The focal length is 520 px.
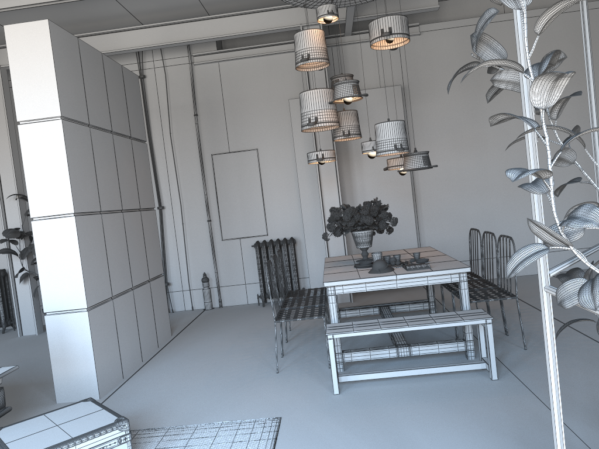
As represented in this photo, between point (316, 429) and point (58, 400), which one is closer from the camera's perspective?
point (316, 429)

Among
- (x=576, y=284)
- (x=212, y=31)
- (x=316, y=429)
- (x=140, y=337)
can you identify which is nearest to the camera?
(x=576, y=284)

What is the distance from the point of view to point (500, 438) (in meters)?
3.02

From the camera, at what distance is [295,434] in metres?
3.37

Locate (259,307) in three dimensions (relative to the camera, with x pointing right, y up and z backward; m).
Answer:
(-0.59, -1.23, -7.64)

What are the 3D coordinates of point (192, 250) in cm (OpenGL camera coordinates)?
(-166, -40, -804)

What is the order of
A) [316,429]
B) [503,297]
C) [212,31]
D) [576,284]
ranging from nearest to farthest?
[576,284] → [316,429] → [503,297] → [212,31]

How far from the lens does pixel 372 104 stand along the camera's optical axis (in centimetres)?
759

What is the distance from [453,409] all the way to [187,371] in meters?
2.59

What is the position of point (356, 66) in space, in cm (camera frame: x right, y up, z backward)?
(85, 235, -774)

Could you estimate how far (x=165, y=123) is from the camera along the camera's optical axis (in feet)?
26.1

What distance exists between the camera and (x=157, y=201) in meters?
8.03

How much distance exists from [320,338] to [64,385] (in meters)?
2.53

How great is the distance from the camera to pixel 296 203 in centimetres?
790

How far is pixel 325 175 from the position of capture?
7236mm

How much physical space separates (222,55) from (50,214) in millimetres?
4325

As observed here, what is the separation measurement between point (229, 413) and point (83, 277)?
1.73m

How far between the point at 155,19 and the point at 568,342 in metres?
6.64

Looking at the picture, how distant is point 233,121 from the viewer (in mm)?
7892

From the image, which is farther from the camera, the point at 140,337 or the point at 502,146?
the point at 502,146

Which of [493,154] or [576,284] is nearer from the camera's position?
[576,284]

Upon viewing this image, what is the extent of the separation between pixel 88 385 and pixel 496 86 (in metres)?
4.07

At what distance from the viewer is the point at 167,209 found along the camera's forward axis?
26.3 ft
